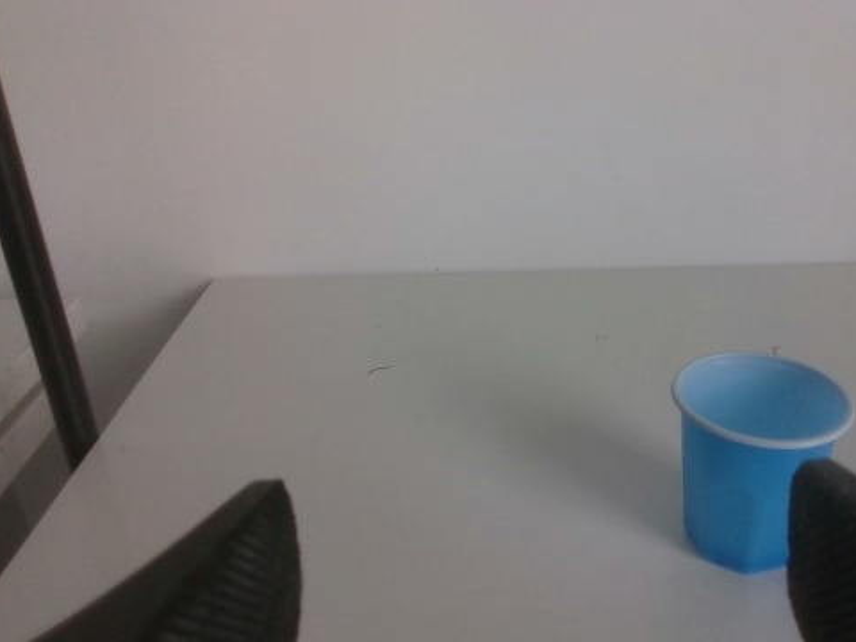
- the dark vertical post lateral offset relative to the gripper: Left: 0.245 m.
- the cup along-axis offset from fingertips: 0.167 m.
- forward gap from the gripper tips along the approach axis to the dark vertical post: 0.278 m.
